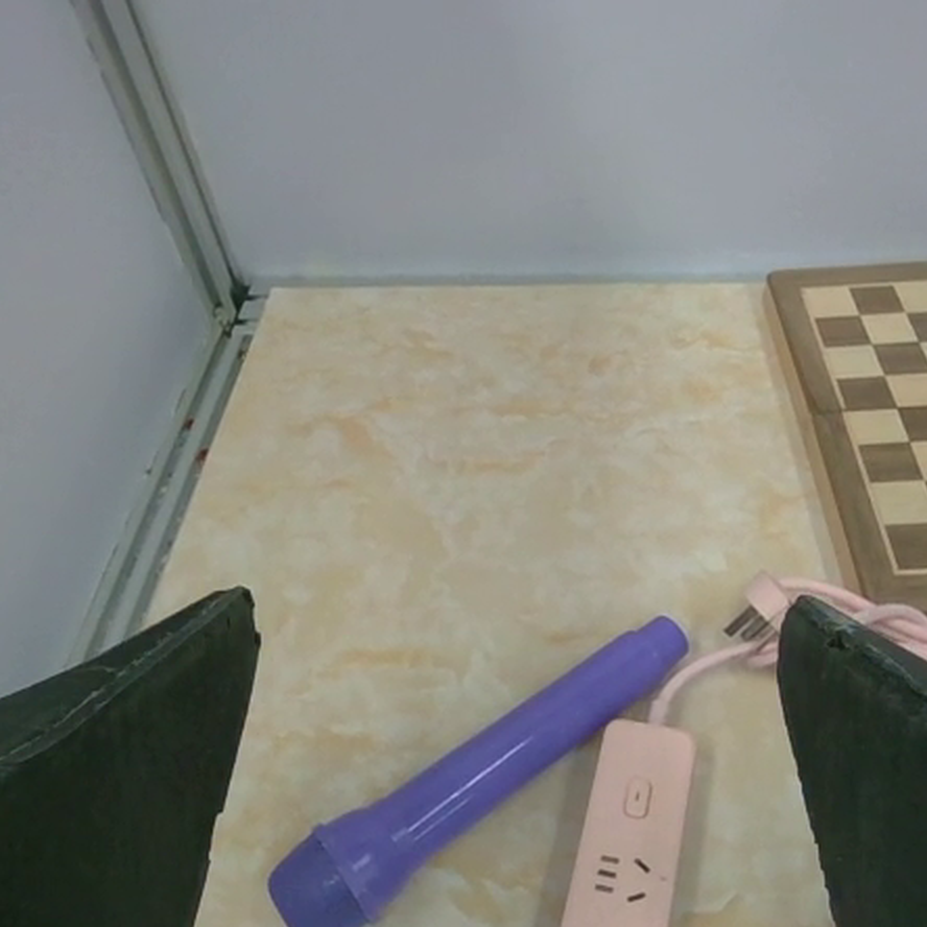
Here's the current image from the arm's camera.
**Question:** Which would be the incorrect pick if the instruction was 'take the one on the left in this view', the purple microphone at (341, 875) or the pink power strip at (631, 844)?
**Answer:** the pink power strip

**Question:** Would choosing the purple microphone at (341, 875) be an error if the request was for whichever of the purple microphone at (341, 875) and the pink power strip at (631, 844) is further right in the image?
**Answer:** yes

